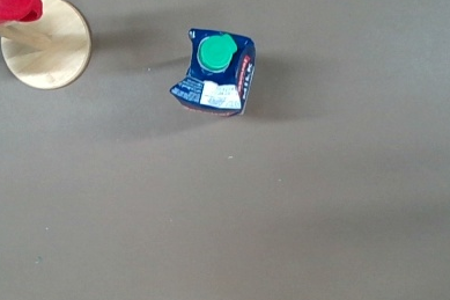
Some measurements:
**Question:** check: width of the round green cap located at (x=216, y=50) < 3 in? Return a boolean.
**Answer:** true

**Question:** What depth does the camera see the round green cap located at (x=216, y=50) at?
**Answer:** The round green cap located at (x=216, y=50) appears at a camera distance of 41.5 cm.

